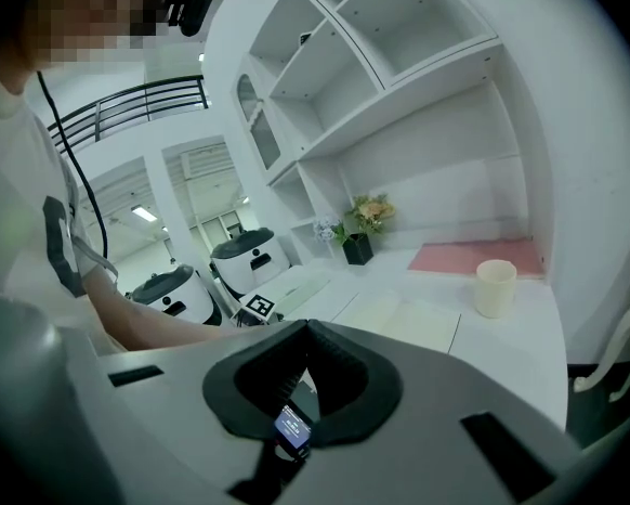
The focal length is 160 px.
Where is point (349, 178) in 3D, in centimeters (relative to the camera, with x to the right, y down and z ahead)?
(16.5, -35.3, 73.0)

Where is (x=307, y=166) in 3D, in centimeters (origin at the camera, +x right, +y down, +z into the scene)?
(-2.7, -35.2, 61.9)

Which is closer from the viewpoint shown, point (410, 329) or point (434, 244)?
point (410, 329)

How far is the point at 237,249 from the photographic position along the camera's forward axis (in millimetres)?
1098

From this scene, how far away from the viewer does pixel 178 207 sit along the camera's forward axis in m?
1.389

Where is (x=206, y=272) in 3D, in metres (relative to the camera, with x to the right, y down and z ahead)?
(-1.186, 0.231, 1.588)

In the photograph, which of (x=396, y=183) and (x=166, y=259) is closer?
(x=396, y=183)

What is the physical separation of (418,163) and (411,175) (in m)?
0.050

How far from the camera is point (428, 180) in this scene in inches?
19.36

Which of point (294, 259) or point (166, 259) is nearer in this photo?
point (294, 259)

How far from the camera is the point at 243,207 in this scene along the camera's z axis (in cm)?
439.0

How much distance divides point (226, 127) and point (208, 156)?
3.548 feet

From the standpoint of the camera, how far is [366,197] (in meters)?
0.697

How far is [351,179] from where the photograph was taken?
726mm

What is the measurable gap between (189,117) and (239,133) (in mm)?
929

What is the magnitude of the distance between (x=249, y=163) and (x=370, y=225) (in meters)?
1.317

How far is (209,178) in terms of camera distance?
2.863m

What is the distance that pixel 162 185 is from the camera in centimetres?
126.9

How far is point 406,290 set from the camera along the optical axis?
42.9 centimetres

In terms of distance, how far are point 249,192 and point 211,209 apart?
9.302 feet

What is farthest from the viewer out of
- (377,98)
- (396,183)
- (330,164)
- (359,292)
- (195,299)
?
(195,299)

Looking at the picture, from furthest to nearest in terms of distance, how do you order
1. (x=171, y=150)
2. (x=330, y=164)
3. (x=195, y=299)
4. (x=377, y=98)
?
(x=171, y=150)
(x=195, y=299)
(x=330, y=164)
(x=377, y=98)

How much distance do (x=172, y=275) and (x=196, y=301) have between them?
9.15 inches
